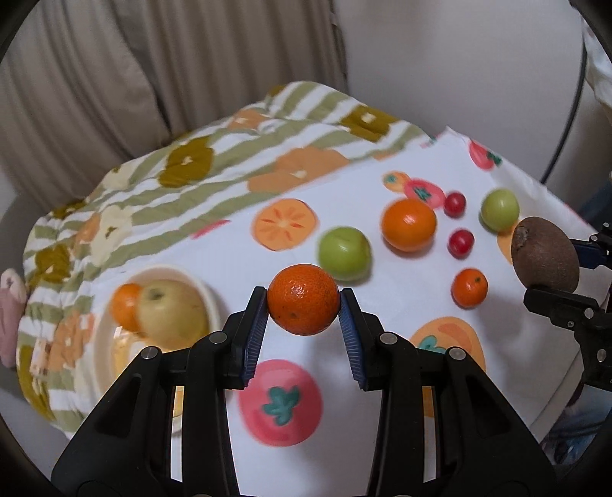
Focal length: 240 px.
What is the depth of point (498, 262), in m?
0.20
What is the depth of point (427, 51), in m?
0.60
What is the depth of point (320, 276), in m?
0.11
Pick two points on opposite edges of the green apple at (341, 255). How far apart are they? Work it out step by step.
Real span: about 5.2 cm
Edge pixels: (317, 255), (372, 255)
Span in the image = 372 - 317 = 55 px
